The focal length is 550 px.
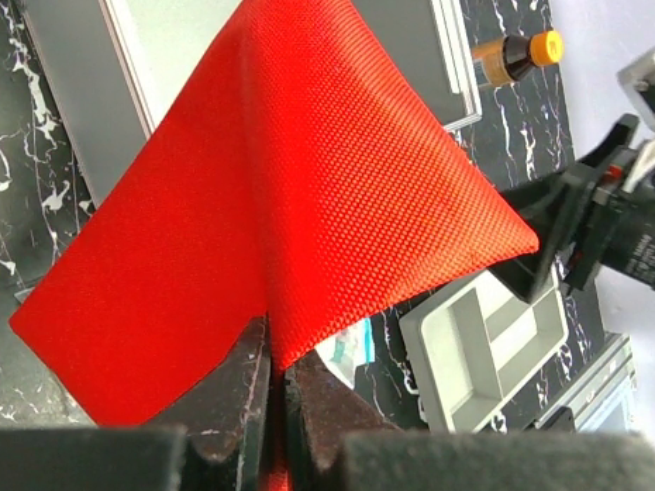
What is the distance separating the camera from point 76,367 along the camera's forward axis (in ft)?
0.59

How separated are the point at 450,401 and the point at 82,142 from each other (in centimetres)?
43.5

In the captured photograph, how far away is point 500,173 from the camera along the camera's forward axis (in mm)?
641

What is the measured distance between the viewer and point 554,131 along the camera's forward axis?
2.362ft

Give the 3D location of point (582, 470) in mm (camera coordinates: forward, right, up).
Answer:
(33, 15, -13)

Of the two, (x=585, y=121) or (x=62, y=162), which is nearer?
(x=62, y=162)

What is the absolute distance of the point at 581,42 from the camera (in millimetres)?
744

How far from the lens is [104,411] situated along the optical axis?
0.18 m

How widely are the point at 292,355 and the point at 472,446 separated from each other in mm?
81

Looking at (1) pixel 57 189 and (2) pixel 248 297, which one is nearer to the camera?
(2) pixel 248 297

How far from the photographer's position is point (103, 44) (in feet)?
0.85

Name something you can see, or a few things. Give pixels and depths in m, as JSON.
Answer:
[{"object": "red pouch", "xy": [281, 200], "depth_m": 0.130}]

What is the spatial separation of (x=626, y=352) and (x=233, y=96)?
0.86 m

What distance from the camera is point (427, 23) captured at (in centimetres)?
40.2

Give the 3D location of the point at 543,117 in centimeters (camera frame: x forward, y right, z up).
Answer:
(70.1, 26.3, 15.7)

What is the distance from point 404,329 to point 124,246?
1.277 feet

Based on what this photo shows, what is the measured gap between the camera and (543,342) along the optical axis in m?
0.67

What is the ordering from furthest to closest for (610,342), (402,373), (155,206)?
(610,342) → (402,373) → (155,206)
